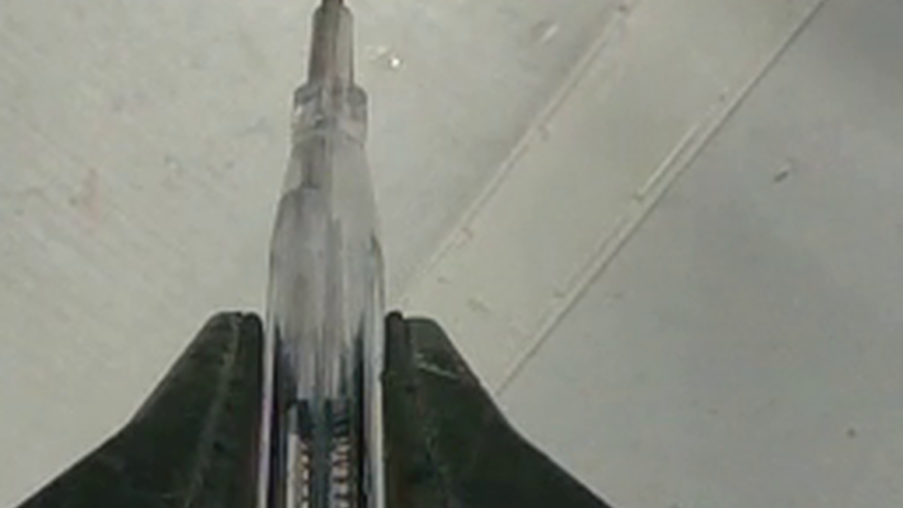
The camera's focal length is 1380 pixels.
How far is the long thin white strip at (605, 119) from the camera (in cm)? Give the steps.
Real size ≈ 2.8 cm
Edge pixels: (565, 88), (676, 173)
Apparent size = √((676 − 565)² + (173 − 88)²) = 140 px
Depth = focal length × real size / apparent size = 1380 × 2.8 / 140 = 27.6 cm
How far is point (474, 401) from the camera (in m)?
0.113
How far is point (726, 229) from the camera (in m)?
0.275
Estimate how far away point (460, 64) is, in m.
0.278
